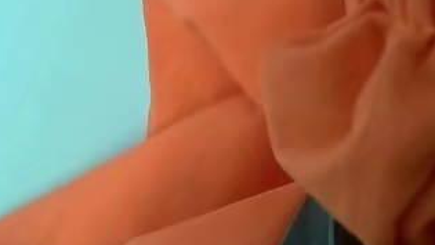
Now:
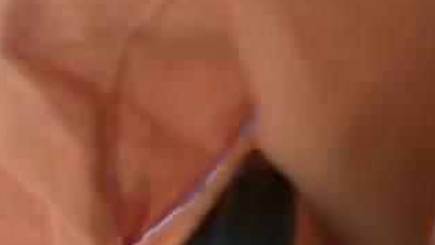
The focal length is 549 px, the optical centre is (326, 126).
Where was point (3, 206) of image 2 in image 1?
out of view
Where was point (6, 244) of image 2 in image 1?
out of view
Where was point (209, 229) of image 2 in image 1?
on the gripper
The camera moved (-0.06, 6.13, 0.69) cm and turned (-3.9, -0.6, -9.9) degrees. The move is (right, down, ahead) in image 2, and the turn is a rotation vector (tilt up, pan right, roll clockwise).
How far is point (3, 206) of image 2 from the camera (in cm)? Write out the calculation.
Match in image 1: out of view, so can't triangulate
Estimated depth: about 14.5 cm
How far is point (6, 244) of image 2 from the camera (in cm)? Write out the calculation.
Match in image 1: out of view, so can't triangulate
Estimated depth: about 14.8 cm
